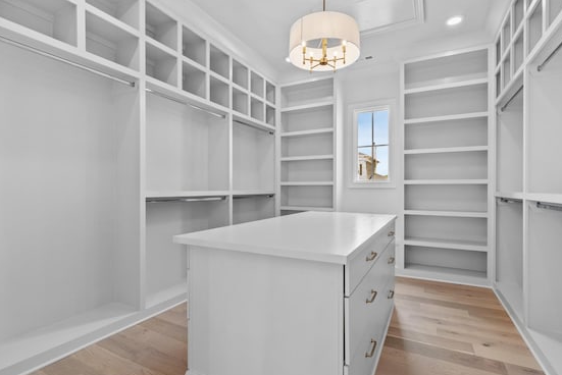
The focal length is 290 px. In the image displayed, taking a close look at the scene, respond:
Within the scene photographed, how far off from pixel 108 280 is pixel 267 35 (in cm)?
291

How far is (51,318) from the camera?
2096 mm

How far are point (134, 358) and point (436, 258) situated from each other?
3312 millimetres

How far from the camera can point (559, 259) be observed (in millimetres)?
1858

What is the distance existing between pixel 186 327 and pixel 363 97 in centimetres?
341

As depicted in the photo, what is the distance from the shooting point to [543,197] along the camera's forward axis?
169 centimetres

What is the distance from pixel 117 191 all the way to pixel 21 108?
0.81m

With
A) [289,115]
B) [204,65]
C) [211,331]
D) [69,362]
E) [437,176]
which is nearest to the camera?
[211,331]

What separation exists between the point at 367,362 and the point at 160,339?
1371 millimetres

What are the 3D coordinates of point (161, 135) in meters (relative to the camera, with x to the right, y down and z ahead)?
(-1.15, -0.51, 2.88)

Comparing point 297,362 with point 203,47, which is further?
point 203,47

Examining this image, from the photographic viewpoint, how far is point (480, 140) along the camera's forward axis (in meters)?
3.32

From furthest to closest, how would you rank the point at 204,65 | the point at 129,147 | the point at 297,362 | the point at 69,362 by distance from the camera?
1. the point at 204,65
2. the point at 129,147
3. the point at 69,362
4. the point at 297,362

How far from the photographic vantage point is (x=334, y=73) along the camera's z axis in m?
3.89

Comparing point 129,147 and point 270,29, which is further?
point 270,29

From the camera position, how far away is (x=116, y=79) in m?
2.18

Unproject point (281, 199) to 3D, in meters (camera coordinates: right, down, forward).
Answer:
(0.00, 0.17, 4.23)

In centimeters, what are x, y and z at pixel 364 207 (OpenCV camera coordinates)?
(113, 27, 391)

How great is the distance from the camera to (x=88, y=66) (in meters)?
2.08

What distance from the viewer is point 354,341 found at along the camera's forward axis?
1166 mm

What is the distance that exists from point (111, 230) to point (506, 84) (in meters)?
3.71

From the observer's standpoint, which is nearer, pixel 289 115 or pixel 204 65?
pixel 204 65

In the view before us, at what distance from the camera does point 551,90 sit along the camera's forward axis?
1.89 metres
